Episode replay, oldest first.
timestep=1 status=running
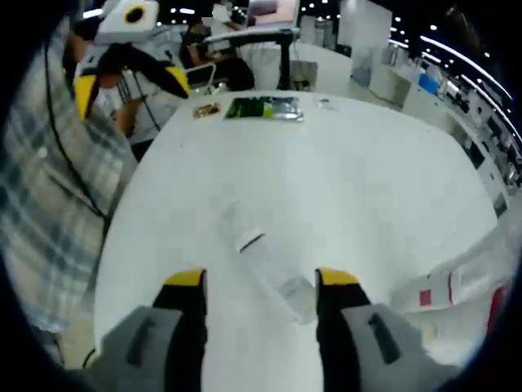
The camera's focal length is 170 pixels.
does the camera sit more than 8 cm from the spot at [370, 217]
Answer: Yep
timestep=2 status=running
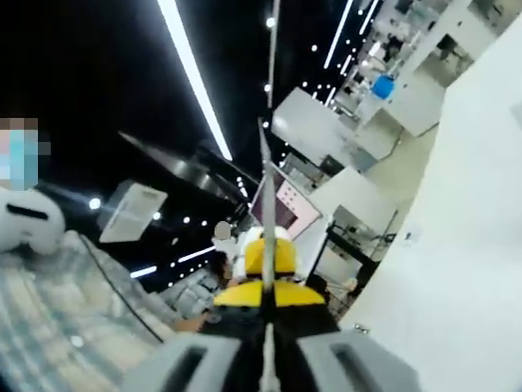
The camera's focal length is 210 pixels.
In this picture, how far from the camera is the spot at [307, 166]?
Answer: Roughly 511.9 cm
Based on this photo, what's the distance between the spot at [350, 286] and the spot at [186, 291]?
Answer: Roughly 475.6 cm
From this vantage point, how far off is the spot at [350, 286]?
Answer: Roughly 142.7 cm
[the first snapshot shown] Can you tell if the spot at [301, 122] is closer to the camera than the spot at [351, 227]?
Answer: Nope
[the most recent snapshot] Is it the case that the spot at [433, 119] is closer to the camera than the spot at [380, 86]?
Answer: Yep
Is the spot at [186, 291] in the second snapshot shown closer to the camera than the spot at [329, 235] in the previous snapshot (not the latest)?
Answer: Nope
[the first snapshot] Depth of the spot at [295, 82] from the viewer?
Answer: Roughly 154.2 cm
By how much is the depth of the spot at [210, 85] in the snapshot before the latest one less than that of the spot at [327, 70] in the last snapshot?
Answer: 362.0 cm
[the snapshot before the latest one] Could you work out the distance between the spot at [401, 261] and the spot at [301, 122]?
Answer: Roughly 27.6 cm
